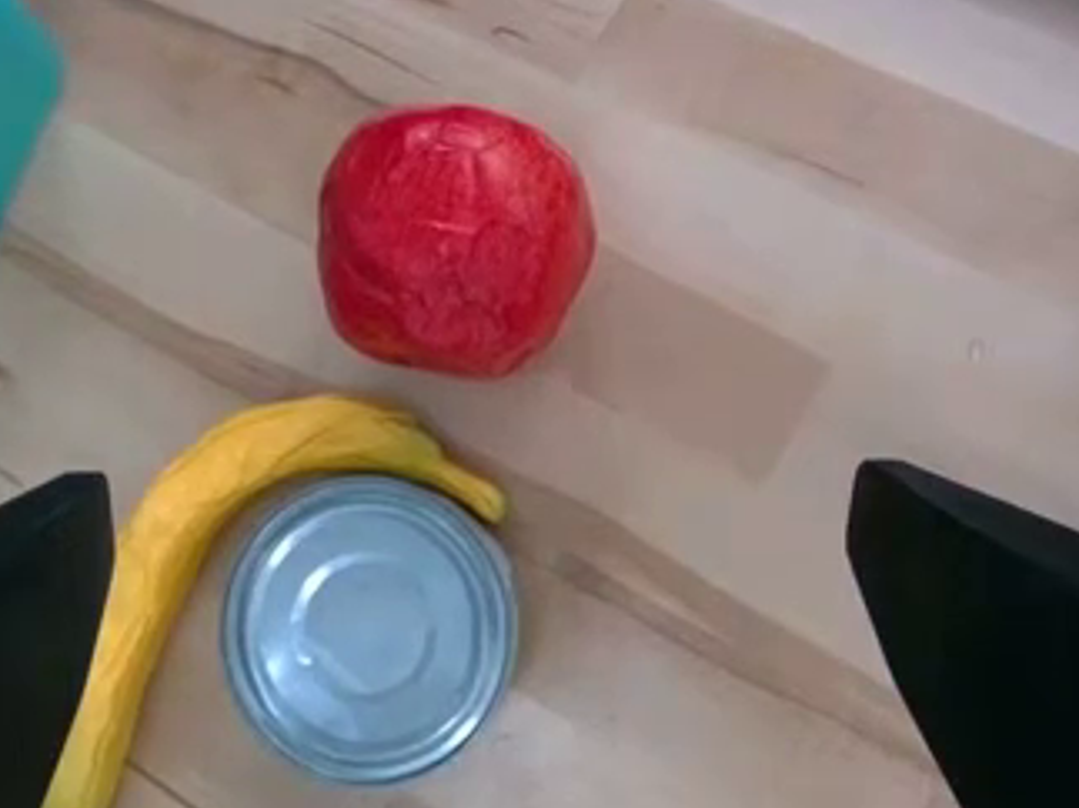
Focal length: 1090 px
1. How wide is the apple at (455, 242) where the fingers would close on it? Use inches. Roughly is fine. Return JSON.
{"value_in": 3}
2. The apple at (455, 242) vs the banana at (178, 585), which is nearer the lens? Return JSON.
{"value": "apple"}
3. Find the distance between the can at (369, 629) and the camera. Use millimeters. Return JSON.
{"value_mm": 311}
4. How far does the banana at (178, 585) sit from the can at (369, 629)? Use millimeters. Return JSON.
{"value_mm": 62}
